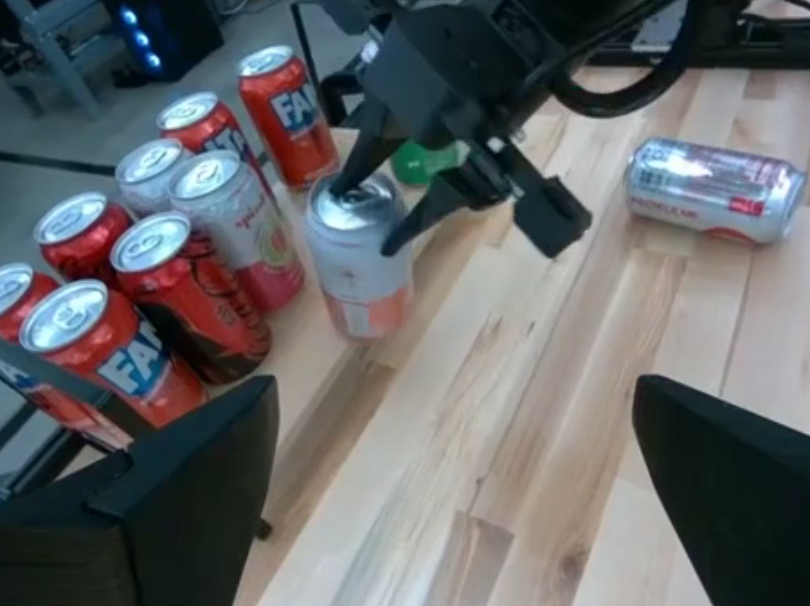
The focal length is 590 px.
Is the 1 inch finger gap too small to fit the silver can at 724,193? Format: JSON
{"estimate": true}
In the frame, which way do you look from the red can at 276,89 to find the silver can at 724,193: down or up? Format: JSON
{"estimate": "down"}
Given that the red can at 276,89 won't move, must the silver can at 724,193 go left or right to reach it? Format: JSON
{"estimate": "left"}
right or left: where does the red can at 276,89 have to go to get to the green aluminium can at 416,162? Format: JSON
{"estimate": "right"}
